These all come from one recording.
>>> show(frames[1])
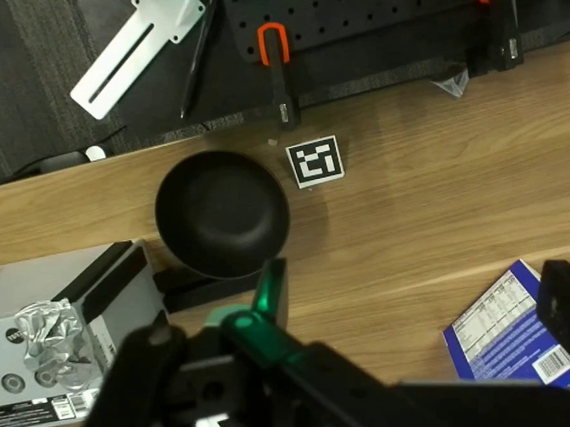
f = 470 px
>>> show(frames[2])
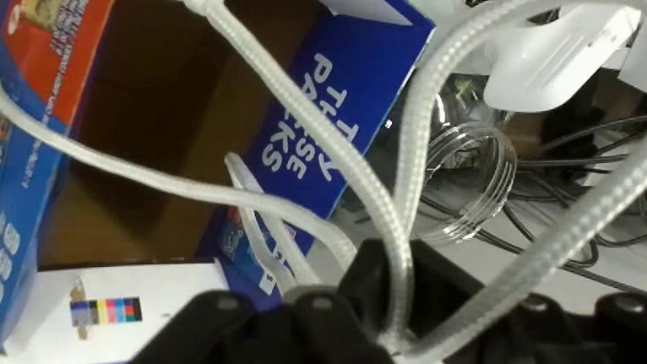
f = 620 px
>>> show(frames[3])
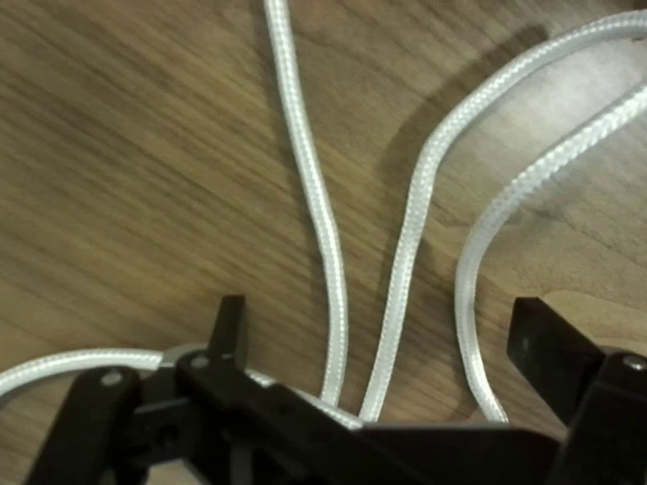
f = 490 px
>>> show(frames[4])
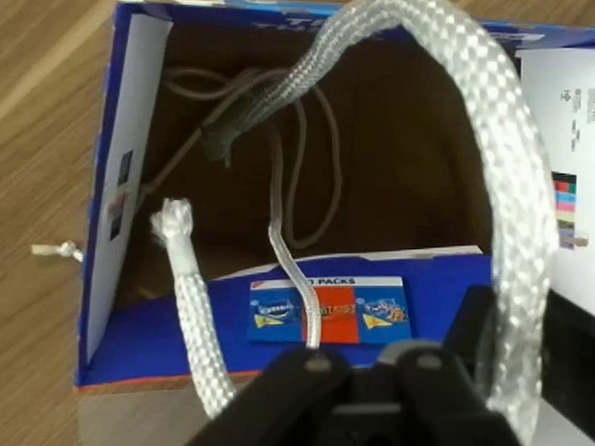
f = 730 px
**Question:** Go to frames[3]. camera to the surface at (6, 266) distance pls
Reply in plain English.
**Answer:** 14.6cm, roughly.

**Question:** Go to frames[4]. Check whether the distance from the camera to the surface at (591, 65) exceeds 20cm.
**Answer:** Yes.

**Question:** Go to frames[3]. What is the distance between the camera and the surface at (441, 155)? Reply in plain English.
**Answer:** I'd estimate 15.6cm.

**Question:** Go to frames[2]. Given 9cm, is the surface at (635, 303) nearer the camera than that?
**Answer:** No.

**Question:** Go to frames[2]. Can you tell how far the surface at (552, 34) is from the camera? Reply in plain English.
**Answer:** Roughly 36.7cm from the viewpoint.

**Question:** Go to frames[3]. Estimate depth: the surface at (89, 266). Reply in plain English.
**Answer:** That's 15.1cm.

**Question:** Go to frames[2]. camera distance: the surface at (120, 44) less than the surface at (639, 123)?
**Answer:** Yes.

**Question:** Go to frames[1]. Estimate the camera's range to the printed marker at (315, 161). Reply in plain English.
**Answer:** Looks like 62.9cm.

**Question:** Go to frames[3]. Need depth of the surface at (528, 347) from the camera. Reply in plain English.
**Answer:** That's 15.2cm.

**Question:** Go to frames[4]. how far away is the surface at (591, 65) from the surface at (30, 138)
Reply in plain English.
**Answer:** Straight line: 36.6cm.

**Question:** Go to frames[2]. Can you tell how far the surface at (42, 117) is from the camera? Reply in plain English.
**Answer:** That's 25.5cm.

